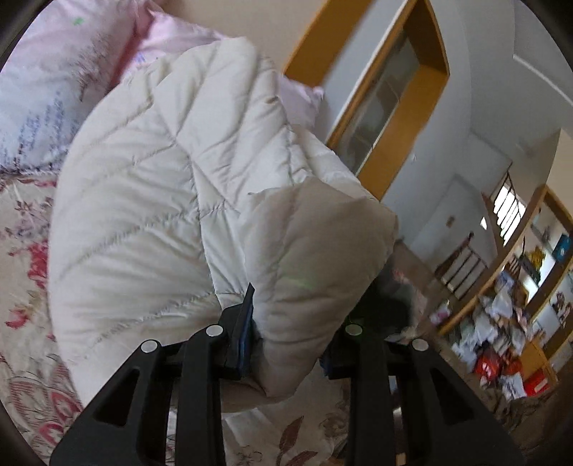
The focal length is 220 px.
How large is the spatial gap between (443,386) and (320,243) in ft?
0.228

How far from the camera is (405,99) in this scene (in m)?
1.309

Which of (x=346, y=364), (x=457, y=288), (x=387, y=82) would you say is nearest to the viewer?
(x=346, y=364)

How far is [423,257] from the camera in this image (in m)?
2.620

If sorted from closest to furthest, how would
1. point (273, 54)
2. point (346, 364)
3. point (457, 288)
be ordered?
1. point (346, 364)
2. point (273, 54)
3. point (457, 288)

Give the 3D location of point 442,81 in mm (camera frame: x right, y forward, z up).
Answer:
(1215, 1072, 1165)

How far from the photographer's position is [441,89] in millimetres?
1097

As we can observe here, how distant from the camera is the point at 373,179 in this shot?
62.71 inches

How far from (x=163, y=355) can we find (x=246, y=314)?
0.124 feet

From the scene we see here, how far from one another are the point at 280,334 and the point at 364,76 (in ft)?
3.100

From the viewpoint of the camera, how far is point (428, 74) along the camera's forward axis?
1.121m

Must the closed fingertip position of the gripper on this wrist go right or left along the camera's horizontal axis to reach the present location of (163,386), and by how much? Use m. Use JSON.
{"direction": "left", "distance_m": 0.041}

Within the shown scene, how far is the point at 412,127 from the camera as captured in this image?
133.1 cm

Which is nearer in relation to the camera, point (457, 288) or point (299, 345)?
point (299, 345)

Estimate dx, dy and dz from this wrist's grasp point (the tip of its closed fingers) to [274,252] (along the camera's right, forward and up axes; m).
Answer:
(-0.004, -0.050, 0.027)

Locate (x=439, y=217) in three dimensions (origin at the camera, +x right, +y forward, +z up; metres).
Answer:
(2.066, 2.420, 0.189)

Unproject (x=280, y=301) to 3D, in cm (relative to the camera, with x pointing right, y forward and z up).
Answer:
(-0.2, 7.6, -2.5)

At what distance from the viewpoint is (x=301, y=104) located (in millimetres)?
497

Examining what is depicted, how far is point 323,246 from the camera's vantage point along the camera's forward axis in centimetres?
8.0

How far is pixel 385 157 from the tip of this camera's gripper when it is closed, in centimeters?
169.4

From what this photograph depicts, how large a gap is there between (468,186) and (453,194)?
0.817 ft

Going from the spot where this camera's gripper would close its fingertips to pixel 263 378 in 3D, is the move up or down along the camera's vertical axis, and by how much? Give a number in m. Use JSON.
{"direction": "down", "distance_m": 0.026}

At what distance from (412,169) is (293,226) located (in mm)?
1939

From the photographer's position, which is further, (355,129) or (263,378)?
(355,129)

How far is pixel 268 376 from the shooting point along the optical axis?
0.076m

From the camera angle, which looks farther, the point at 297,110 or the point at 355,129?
the point at 355,129

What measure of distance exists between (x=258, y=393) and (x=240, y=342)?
3.2 cm
